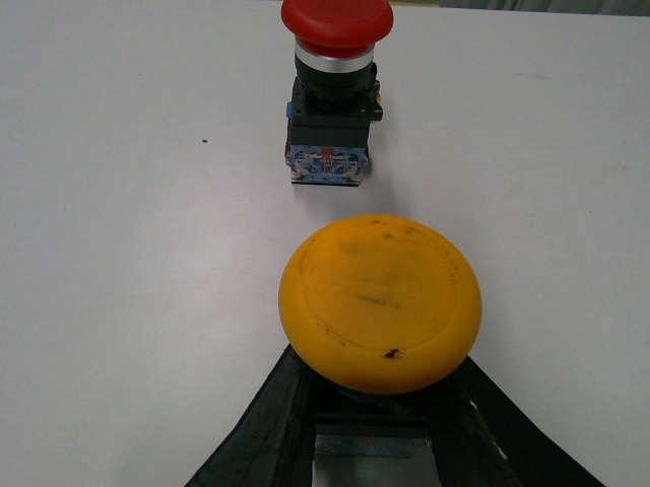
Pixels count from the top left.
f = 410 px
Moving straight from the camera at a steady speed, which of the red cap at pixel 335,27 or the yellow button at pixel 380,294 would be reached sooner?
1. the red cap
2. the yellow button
2. the yellow button
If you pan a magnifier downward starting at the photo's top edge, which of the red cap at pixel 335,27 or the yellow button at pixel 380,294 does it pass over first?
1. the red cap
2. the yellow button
1. the red cap
